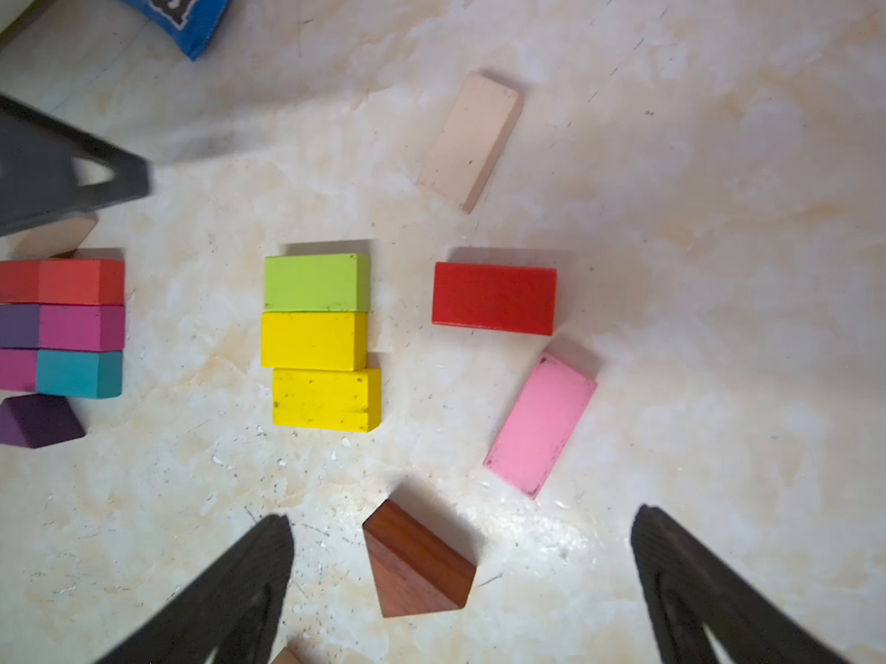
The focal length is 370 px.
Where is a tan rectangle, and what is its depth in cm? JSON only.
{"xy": [460, 157], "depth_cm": 19.1}
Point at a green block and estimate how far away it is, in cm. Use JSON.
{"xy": [305, 282], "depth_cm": 21.1}
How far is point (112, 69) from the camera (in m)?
0.27
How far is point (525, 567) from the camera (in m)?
0.19
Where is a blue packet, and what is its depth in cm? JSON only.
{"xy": [184, 24], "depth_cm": 23.6}
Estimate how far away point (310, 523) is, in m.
0.22
